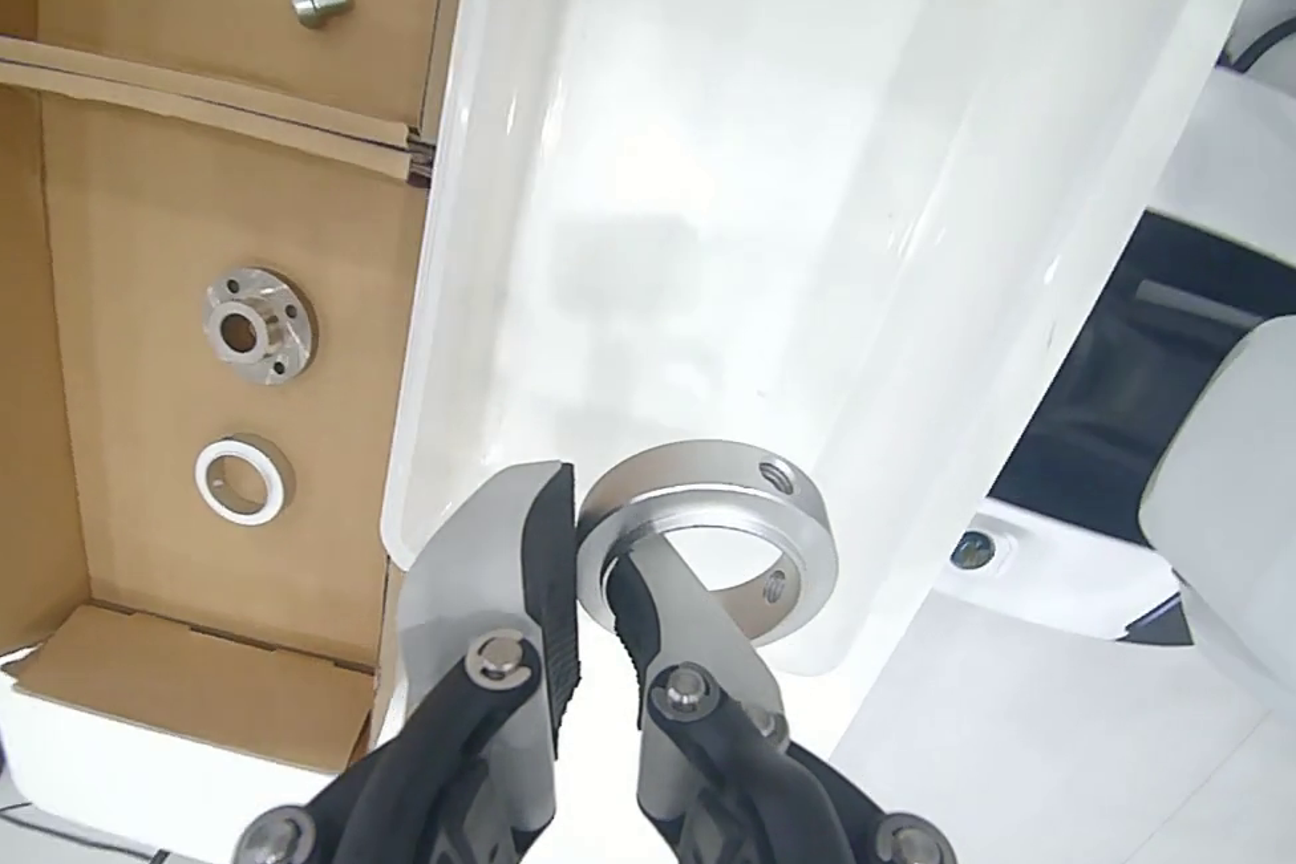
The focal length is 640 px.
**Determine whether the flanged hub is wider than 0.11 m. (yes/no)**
No

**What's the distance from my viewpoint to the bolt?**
0.246 m

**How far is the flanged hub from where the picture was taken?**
0.294 m

